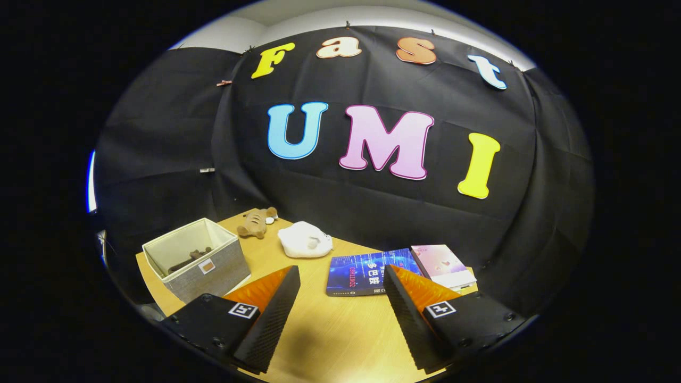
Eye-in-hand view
Query: Please report the distance between the lens and the point at 357,275. [cm] No need to be exact. Leave out the unit.
Result: 44
Query: At what distance from the camera does the point at 328,285 appear? [cm] No need to be exact. Leave out the unit.
Result: 41
Query: Farther one, the point at 403,101 or the point at 355,227?
Result: point at 355,227
Query: From where this photo was taken, how far away is the point at 483,138? [cm] No need to be exact. Leave out the unit.
Result: 52
Query: Camera distance of the point at 381,98? [cm] No need to be exact. Leave out the unit.
Result: 60
